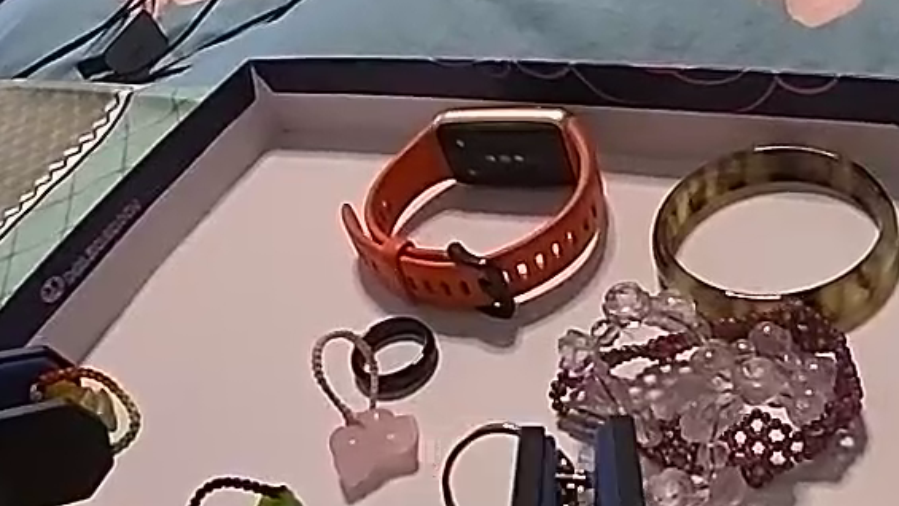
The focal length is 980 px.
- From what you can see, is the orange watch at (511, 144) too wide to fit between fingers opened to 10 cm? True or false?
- False.
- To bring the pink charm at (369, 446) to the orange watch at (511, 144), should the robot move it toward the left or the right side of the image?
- Right.
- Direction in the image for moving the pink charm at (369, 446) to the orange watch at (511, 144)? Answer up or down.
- Up.
